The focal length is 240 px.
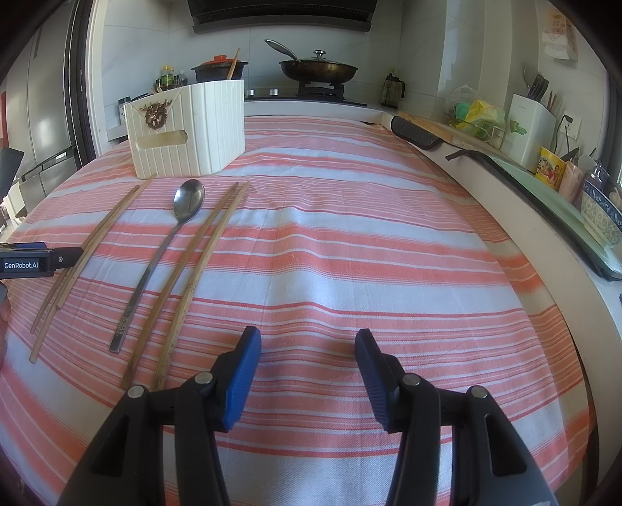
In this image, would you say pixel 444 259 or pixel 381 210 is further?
pixel 381 210

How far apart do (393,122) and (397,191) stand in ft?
1.374

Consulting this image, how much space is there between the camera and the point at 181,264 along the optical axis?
15.9cm

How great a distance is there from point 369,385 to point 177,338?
4.09 inches

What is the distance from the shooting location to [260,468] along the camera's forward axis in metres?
0.073

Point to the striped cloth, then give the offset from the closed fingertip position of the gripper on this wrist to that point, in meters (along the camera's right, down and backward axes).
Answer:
[369,253], offset (0.047, -0.048, -0.050)

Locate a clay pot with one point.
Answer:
[219,70]

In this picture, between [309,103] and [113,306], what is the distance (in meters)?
0.736

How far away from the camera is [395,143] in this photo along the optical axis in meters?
0.487

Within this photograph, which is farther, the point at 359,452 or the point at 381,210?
the point at 381,210

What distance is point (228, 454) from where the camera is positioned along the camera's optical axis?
76mm

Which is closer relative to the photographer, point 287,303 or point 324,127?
point 287,303

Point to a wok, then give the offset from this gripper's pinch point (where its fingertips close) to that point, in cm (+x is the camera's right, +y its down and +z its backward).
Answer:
(319, 70), offset (4.6, -77.2, -53.0)

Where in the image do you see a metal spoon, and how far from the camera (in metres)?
(163,249), 0.170 metres

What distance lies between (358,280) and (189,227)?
151 mm

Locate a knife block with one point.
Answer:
(531, 125)

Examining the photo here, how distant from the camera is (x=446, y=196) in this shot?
0.913ft

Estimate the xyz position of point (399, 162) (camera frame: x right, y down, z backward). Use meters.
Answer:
(0.162, -0.187, -0.365)

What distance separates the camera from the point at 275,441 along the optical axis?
0.084m

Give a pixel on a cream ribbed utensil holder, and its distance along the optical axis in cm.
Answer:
(186, 130), 22.9 cm

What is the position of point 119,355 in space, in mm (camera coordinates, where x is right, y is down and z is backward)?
(-111, 51, -102)

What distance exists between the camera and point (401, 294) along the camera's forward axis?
152 millimetres

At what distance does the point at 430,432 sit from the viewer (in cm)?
4.8
